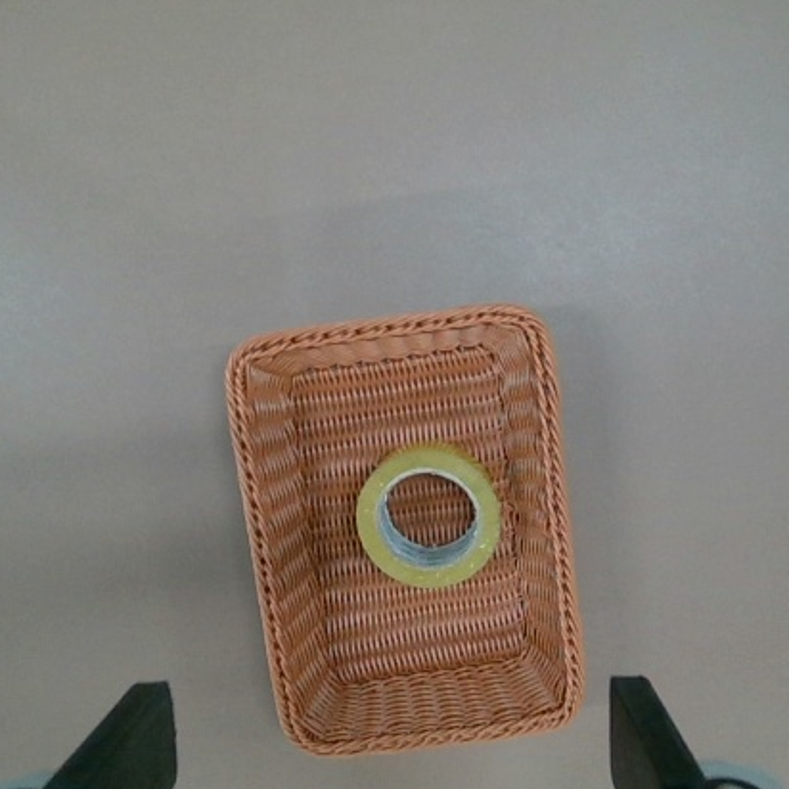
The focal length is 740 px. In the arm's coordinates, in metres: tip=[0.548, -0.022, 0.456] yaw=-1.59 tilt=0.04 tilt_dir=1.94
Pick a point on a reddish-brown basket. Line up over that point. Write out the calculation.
Reddish-brown basket: at (255, 535)
Going straight down, the gripper lands at: (441, 423)
Gap right in the picture ≈ -0.144 m
Gap up in the picture ≈ -0.078 m
Picture right, in the arm's axes = (cos(yaw), sin(yaw)) = (cos(-1.59), sin(-1.59)) = (-0.019, -1.000)
Picture up, in the arm's axes = (-sin(yaw), cos(yaw)) = (1.000, -0.019)
Move = gap right · picture right + gap up · picture up = -0.144 · (-0.019, -1.000) + (-0.078) · (1.000, -0.019) = (-0.075, 0.145) m
Target = tip + move = (0.548, -0.022) + (-0.075, 0.145) = (0.473, 0.123) m
Distance to move = √((-0.075)² + 0.145²) = 0.163 m
Lined up before moving (within 0.02 m)? 0.163 ≥ 0.02, so no
